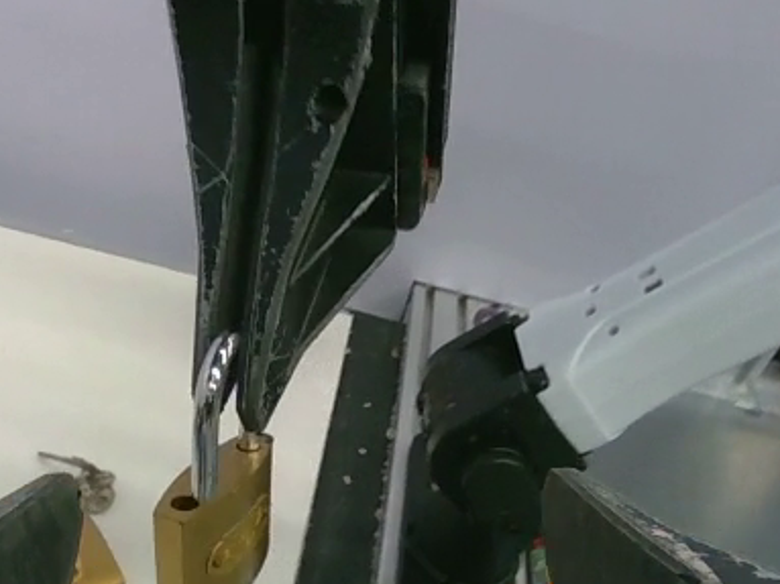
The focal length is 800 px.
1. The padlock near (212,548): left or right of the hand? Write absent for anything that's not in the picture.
Left.
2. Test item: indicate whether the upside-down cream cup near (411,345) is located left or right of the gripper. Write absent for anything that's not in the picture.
absent
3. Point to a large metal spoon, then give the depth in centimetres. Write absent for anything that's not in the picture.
absent
